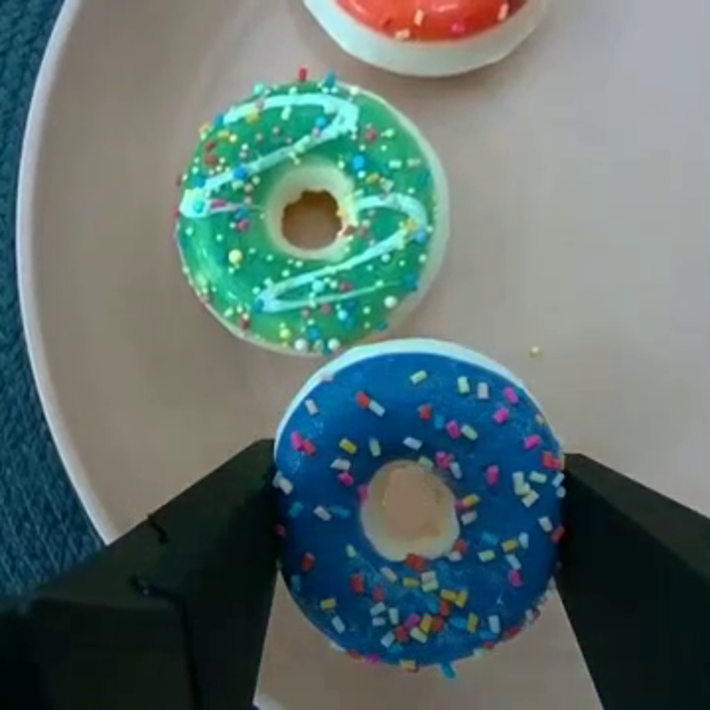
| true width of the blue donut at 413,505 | 39 mm |
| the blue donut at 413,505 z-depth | 91 mm |
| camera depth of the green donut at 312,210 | 115 mm |
